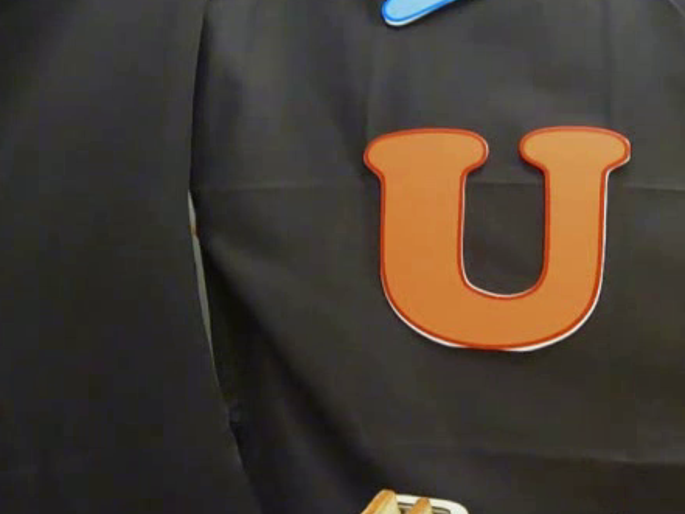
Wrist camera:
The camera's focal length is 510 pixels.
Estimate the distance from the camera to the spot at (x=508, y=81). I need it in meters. Approximately 0.538 metres.
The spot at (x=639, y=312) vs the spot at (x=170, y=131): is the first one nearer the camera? Yep.
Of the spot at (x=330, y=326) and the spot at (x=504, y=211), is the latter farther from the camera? Nope.
